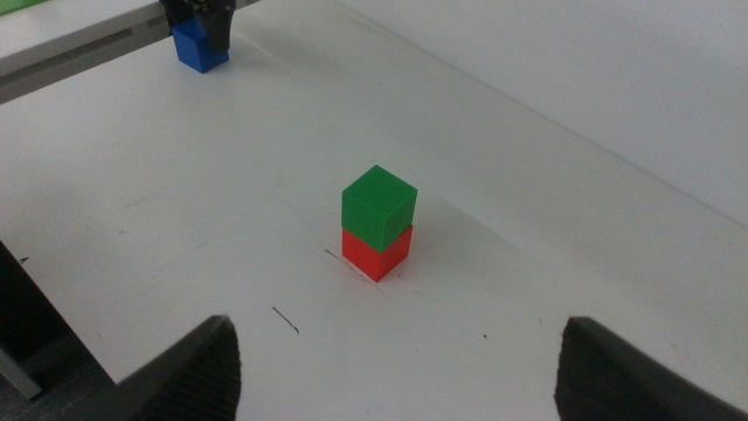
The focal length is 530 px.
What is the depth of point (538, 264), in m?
0.562
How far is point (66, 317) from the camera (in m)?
0.484
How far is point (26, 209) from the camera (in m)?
0.565
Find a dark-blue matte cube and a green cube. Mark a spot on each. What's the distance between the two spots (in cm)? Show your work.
Dark-blue matte cube: at (195, 53), depth: about 71.6 cm
Green cube: at (380, 197), depth: about 47.1 cm
Offset across the image: about 31.6 cm
Depth offset = 71.6 - 47.1 = 24.5 cm
Distance = sqrt(offset across the image^2 + depth offset^2) = sqrt(31.6^2 + 24.5^2) = 40.0 cm
